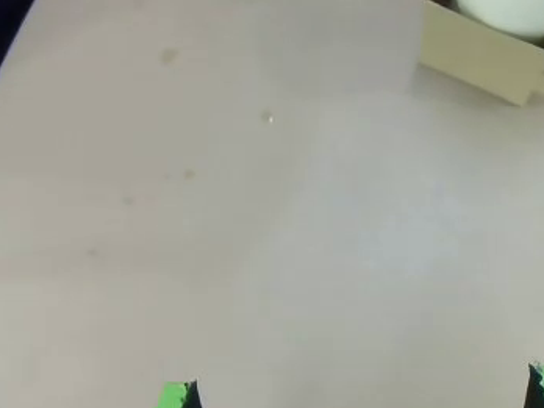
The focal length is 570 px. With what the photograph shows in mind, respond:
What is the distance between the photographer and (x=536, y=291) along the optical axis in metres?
0.350

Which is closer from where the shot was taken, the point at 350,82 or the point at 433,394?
the point at 433,394

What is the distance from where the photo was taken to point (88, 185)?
434 mm

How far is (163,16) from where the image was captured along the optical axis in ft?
1.459

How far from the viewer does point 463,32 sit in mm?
313

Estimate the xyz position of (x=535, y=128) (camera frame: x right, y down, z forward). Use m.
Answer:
(0.184, -0.055, 0.368)

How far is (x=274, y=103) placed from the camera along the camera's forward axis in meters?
0.411

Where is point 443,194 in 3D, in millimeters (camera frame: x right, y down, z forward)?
(116, -7, 375)

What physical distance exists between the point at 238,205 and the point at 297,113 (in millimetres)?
79

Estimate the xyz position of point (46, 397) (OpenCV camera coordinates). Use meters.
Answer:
(-0.186, 0.150, 0.414)

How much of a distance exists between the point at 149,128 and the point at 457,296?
0.848 ft

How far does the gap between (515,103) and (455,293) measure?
14.2 centimetres

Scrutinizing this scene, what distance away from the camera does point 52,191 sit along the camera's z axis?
1.445 ft

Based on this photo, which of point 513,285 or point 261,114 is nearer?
point 513,285

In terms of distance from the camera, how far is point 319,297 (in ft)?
1.252

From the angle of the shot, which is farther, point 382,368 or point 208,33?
point 208,33

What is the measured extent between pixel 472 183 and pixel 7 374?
0.396 m

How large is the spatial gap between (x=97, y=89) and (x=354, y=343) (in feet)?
0.928

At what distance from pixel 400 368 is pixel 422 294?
0.171 feet

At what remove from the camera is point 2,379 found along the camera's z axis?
426mm

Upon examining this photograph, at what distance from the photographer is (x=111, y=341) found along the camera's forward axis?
0.409m
